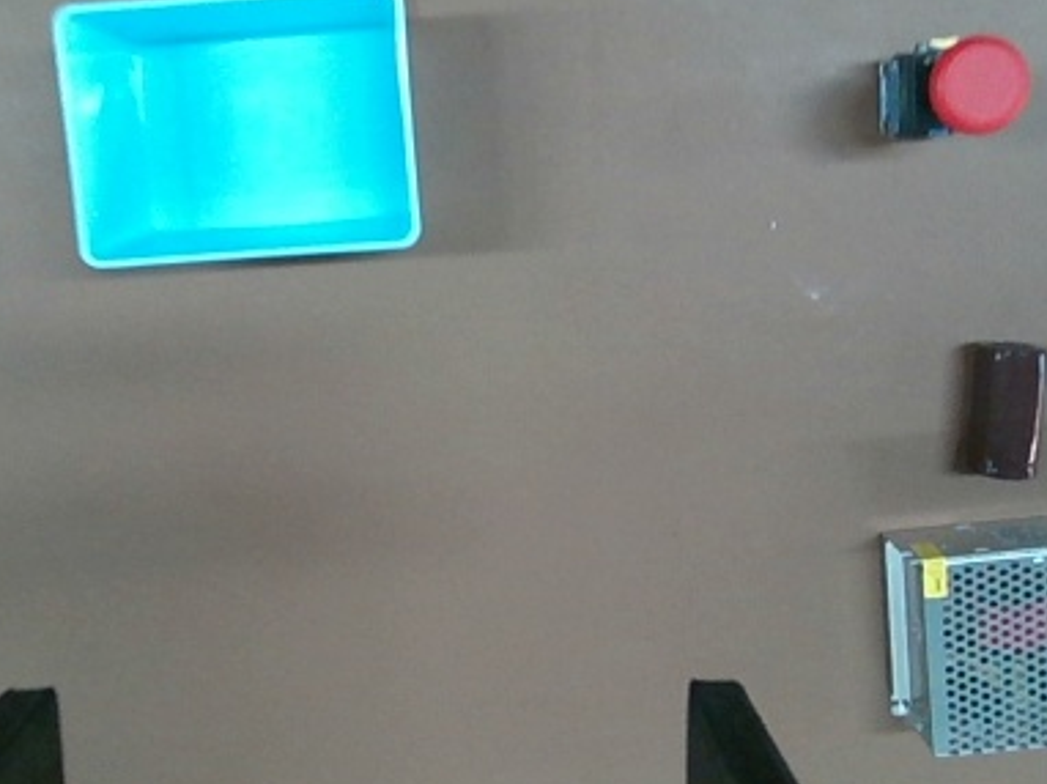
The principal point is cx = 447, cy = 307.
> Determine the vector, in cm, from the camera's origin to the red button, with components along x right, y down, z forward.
(21.0, -8.7, 41.9)
